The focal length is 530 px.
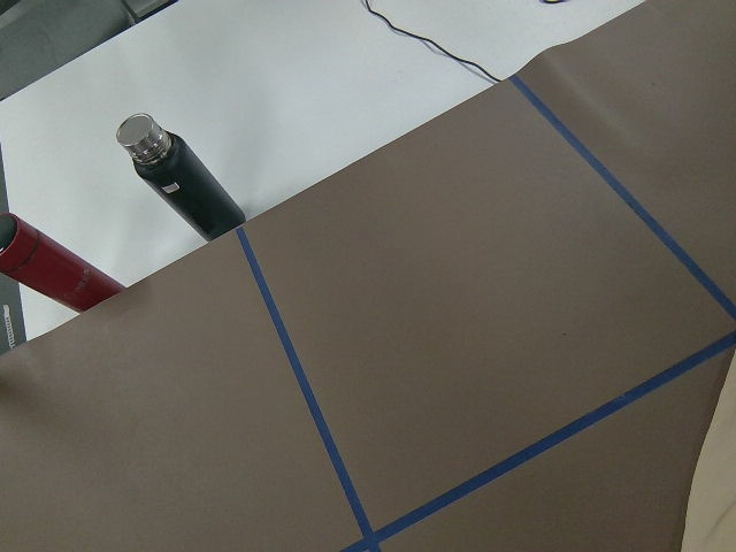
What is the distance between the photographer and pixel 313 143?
2.797ft

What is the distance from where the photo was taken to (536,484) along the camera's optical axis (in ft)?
1.58

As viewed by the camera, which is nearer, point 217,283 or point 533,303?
point 533,303

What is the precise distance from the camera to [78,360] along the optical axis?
2.149 feet

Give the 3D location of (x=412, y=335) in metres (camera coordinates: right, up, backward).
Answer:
(0.046, -0.060, -0.569)

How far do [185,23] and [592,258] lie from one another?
924mm

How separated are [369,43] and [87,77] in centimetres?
58.3

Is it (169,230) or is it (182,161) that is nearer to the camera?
(182,161)

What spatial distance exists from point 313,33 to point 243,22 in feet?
0.53

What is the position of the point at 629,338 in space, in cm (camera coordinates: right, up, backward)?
(25.2, -5.7, -51.6)

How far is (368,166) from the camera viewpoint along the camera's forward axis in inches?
26.67

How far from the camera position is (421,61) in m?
0.87

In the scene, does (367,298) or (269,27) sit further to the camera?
(269,27)

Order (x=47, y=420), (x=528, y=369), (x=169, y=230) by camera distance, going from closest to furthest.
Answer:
(x=528, y=369)
(x=47, y=420)
(x=169, y=230)

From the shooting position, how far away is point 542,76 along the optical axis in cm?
67.2

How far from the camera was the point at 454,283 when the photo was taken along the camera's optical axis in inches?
22.94

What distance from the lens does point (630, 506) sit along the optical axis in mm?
458

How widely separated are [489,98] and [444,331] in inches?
12.43

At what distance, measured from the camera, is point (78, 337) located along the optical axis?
669 mm

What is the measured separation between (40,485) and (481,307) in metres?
0.53

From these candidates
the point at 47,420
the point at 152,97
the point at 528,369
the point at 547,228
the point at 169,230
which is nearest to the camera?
the point at 528,369

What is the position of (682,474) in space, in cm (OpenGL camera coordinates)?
(27.0, -16.8, -45.9)

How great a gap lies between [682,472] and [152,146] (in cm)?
64.2
